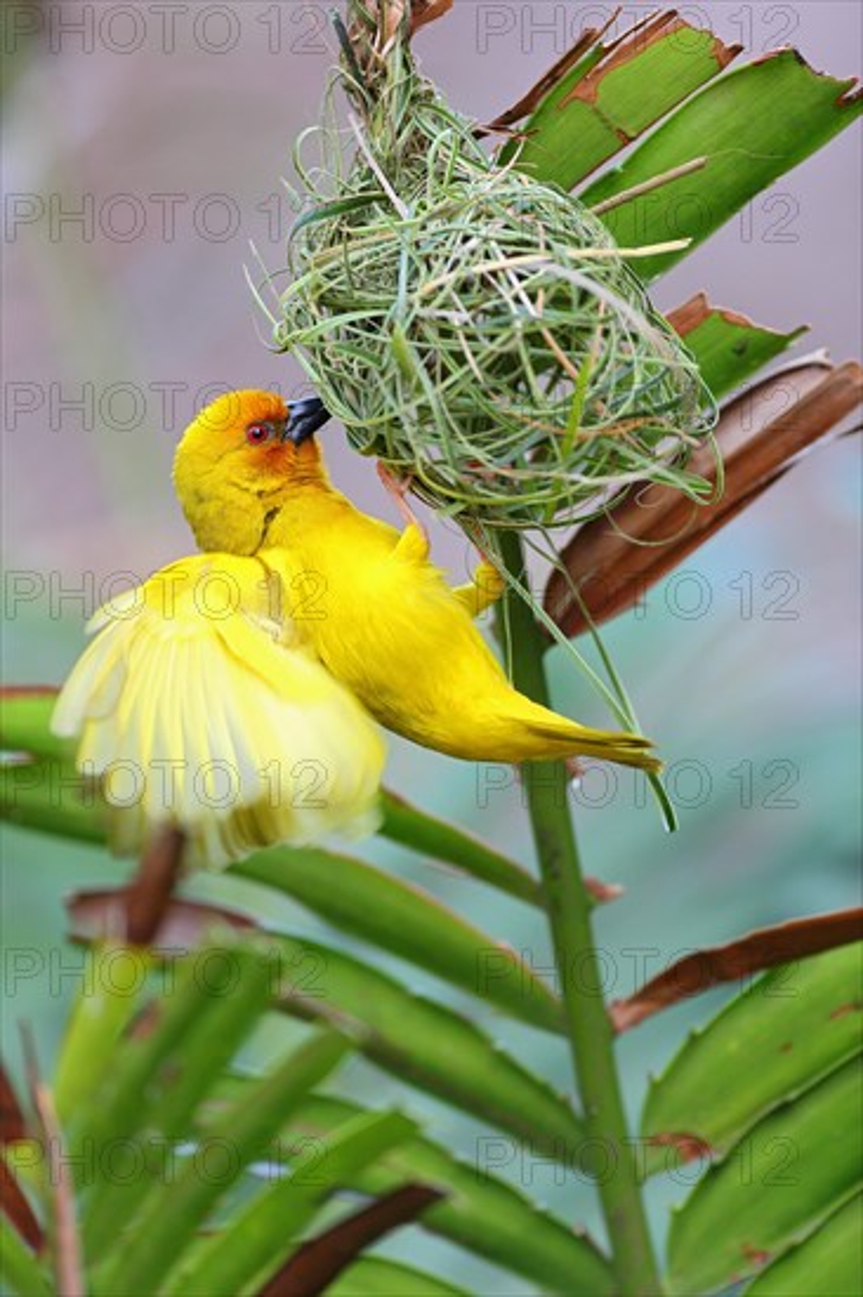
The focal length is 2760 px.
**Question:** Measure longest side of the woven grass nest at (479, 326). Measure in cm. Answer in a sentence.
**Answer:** I make the woven grass nest at (479, 326) about 11.2 cm.

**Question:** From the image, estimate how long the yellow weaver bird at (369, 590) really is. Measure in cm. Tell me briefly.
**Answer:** Probably 13.7 cm.

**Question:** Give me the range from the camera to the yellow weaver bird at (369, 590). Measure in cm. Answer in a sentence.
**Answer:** The depth is 65.5 cm.

